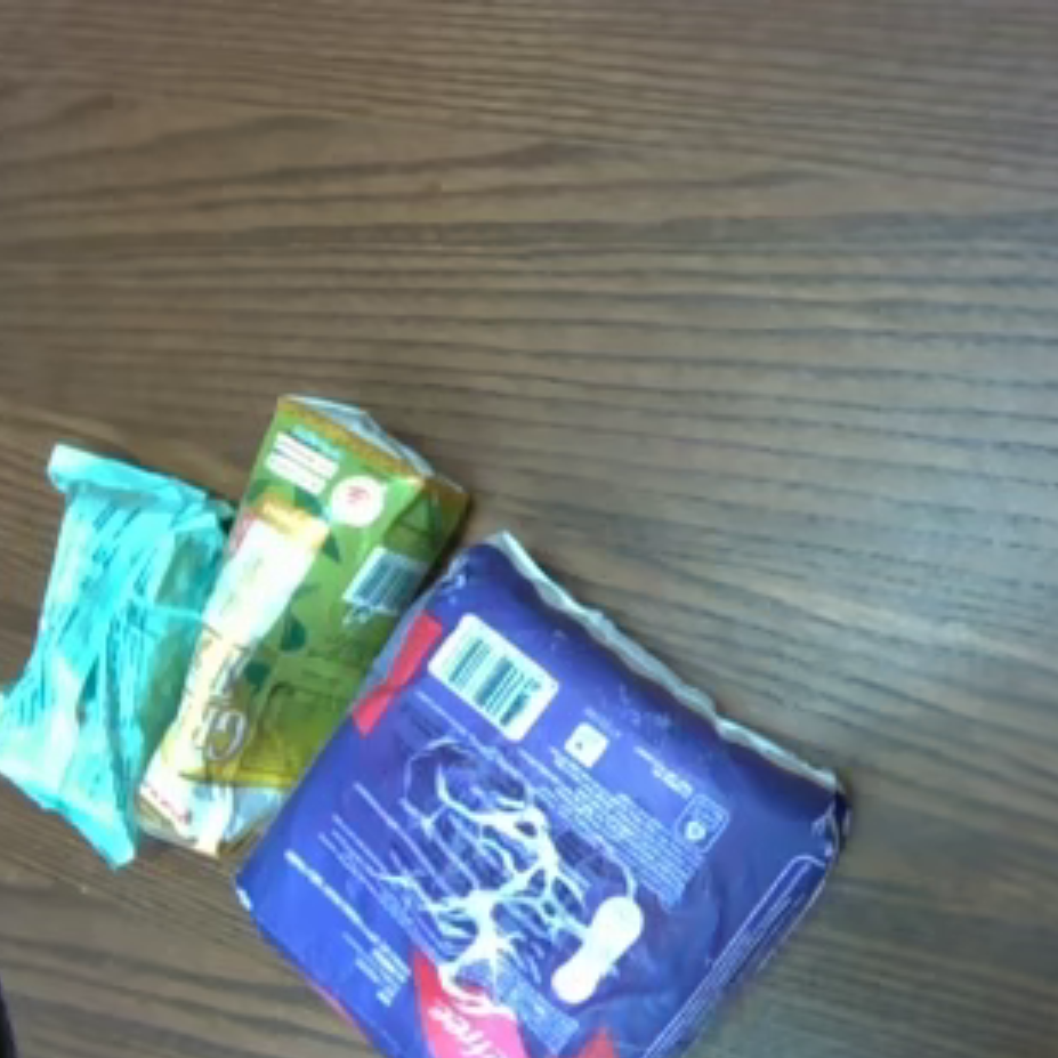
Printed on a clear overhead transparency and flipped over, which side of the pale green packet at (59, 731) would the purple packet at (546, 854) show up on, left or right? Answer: Left.
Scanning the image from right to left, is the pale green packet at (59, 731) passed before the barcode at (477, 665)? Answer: No.
